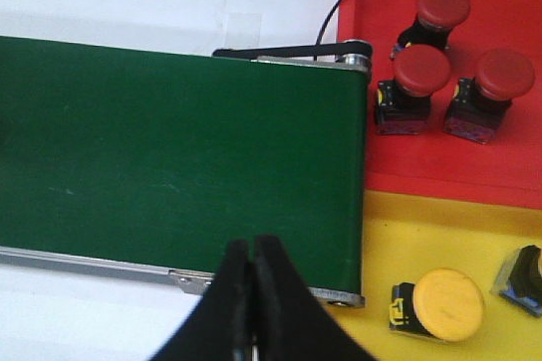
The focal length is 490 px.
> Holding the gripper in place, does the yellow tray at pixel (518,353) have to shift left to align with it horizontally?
yes
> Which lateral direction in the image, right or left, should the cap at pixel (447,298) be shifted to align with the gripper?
left
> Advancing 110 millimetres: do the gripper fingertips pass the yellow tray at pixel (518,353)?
no
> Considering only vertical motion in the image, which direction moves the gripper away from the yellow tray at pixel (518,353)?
up
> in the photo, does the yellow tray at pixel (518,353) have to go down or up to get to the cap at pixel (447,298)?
up
